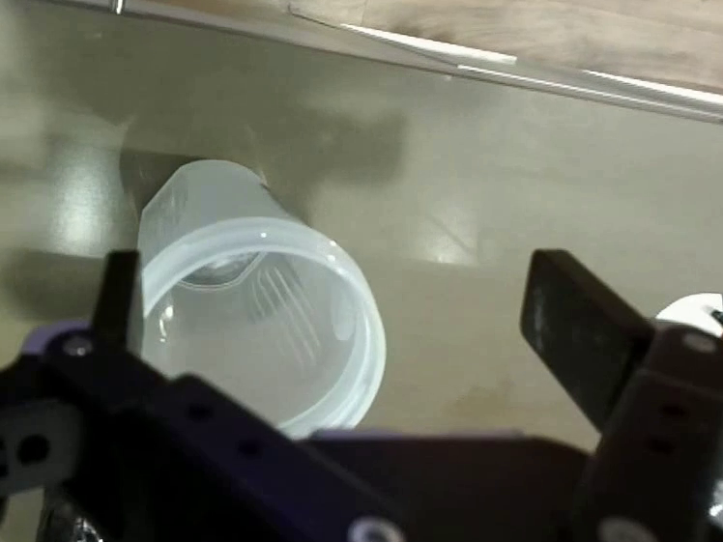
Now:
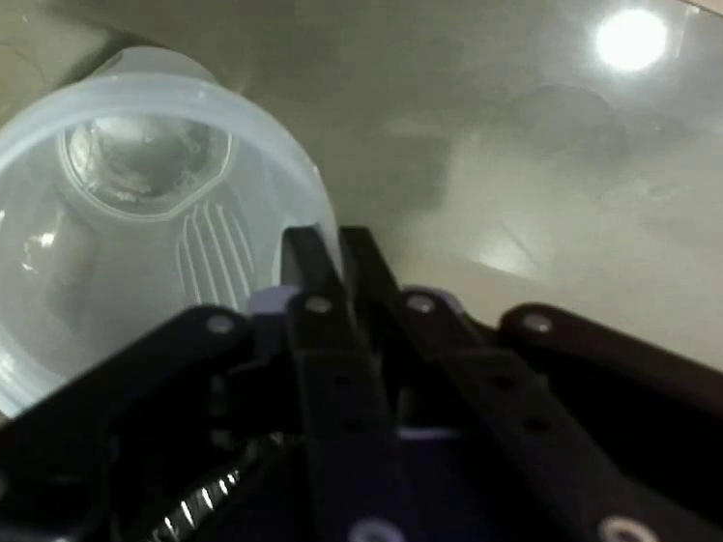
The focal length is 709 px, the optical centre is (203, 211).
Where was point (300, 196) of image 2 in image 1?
moved
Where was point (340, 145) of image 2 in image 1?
hidden
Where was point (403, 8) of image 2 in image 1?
[224, 115]
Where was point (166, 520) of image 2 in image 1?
on the gripper
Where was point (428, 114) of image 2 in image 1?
hidden
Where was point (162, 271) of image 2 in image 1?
hidden
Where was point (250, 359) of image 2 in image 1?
on the gripper
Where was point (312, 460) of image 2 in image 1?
on the gripper
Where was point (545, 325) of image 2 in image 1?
on the gripper
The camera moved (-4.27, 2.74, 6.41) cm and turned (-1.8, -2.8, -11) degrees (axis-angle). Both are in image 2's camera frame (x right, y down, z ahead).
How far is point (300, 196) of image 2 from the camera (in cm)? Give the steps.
In image 1: it moved, so can't triangulate
Depth by eye ≈ 17.7 cm
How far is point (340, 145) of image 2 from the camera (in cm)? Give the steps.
In image 1: hidden, so can't triangulate
Depth by eye ≈ 30.4 cm
